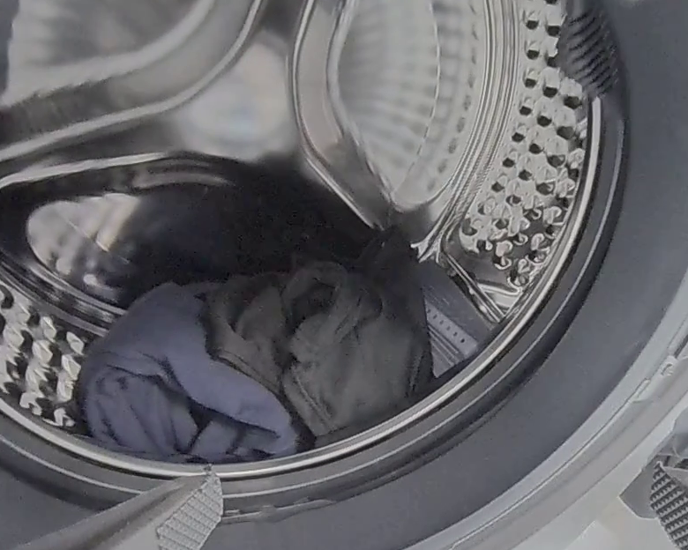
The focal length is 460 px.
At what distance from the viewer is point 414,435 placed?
279 mm

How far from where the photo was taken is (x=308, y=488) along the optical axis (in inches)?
10.43

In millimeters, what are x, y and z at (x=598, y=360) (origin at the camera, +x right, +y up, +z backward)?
(129, -46, -211)

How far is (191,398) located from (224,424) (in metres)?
0.025

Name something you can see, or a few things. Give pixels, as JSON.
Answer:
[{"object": "drum", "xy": [430, 32]}]

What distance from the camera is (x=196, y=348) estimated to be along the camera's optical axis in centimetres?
28.3

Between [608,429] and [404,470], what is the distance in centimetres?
12.3

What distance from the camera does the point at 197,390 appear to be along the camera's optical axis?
276mm

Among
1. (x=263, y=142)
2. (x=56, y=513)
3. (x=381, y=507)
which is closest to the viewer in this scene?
(x=56, y=513)

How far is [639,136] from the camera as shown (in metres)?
0.151

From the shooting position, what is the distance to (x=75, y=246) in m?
0.374

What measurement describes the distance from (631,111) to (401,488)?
234 mm

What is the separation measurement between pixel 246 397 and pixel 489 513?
156 millimetres

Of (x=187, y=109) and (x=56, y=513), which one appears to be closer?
(x=56, y=513)

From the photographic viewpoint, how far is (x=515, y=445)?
238mm

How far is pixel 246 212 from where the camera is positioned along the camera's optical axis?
395 mm

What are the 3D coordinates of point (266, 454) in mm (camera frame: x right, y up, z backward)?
(-49, -110, -278)

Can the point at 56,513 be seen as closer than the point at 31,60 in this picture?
Yes
